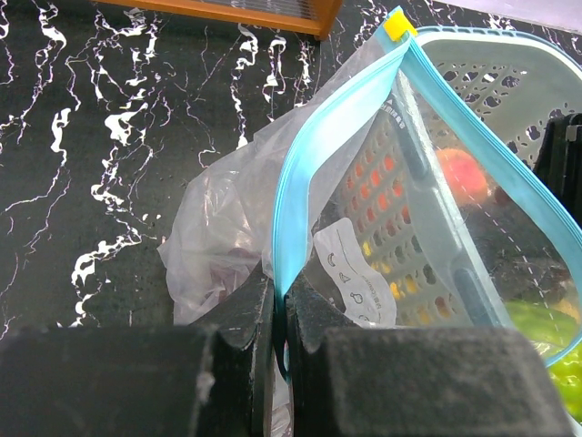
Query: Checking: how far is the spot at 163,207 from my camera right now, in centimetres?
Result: About 33.4 centimetres.
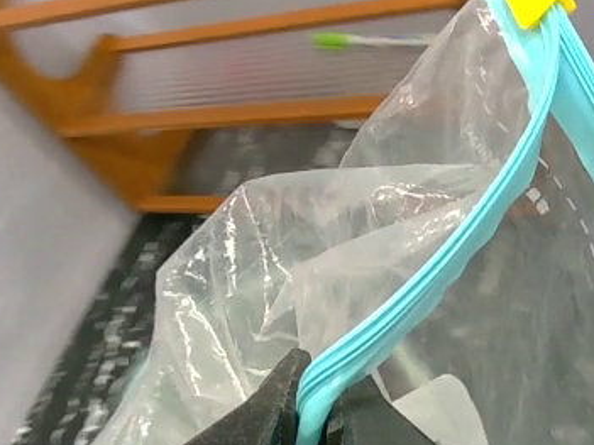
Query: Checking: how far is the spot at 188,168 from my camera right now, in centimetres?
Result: About 87.6 centimetres.
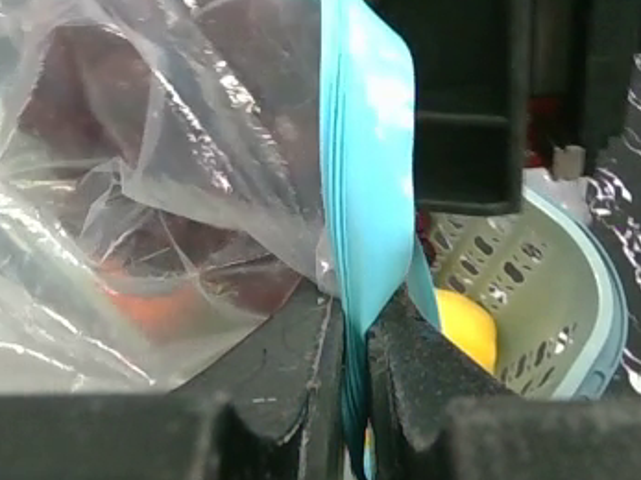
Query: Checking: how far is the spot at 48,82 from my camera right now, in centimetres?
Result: About 16.3 centimetres.
